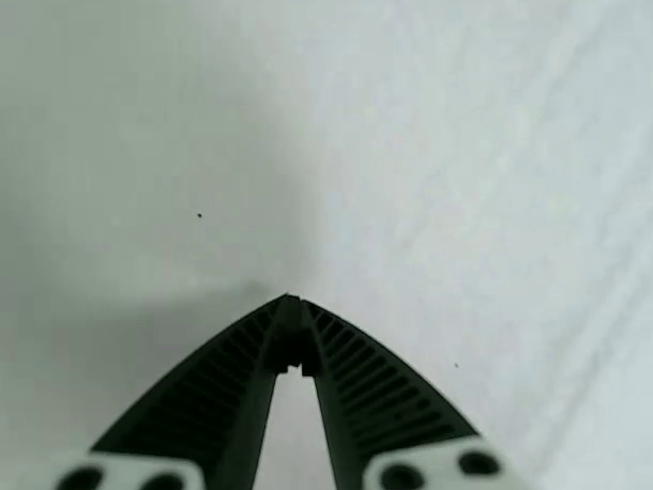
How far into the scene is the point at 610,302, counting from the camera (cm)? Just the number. 12.3
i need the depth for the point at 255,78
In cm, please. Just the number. 11.8
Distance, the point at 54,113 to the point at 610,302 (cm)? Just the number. 15.1
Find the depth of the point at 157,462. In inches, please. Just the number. 3.0
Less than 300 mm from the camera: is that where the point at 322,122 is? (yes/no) yes
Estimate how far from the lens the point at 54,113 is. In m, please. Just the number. 0.126
